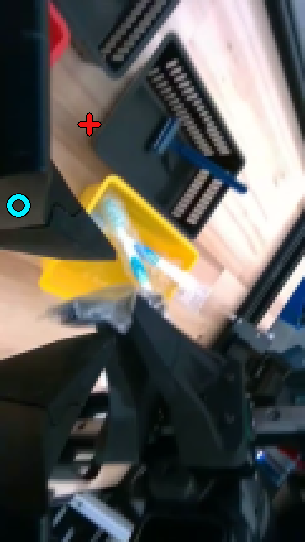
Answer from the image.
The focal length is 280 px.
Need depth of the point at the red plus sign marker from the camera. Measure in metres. 0.255 m
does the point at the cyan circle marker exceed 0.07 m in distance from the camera no
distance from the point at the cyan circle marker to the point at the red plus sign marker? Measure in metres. 0.246 m
